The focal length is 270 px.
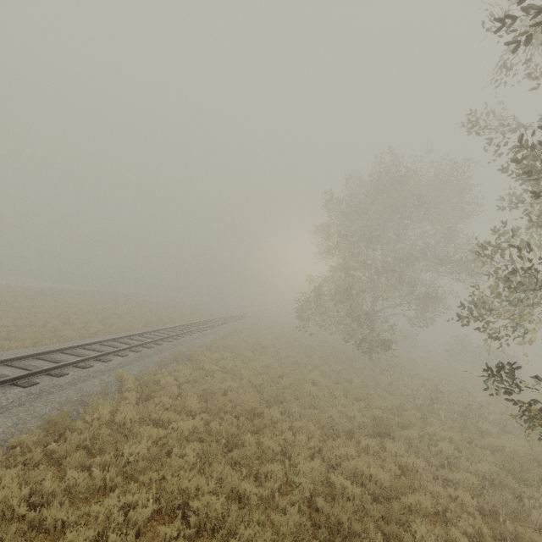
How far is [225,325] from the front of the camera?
2822cm

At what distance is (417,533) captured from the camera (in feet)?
16.0

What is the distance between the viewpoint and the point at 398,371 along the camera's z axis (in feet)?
65.9

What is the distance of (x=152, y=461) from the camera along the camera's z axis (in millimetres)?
6168

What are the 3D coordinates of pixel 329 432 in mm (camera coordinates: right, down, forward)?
(1905, 5223, 8773)

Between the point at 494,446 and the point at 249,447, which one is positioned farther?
the point at 494,446

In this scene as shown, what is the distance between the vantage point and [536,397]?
19.3 meters

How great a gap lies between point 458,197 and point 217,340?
23843 millimetres

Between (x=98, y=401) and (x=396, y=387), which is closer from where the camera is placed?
(x=98, y=401)

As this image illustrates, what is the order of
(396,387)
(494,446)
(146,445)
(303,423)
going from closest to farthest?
1. (146,445)
2. (303,423)
3. (494,446)
4. (396,387)

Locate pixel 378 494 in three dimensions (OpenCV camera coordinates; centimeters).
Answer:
(256, 535, 647)

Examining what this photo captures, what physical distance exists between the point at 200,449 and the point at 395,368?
18226 mm

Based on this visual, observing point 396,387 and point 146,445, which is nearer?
point 146,445

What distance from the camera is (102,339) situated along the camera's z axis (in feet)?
47.7

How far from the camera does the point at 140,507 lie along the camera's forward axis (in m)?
4.85

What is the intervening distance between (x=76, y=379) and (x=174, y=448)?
15.3ft

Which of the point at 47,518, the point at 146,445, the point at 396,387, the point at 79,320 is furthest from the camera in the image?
the point at 79,320

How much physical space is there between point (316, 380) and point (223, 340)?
787 centimetres

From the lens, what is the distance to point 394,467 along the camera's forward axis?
7.36 meters

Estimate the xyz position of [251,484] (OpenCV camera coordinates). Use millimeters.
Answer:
(-430, 4623, 5859)
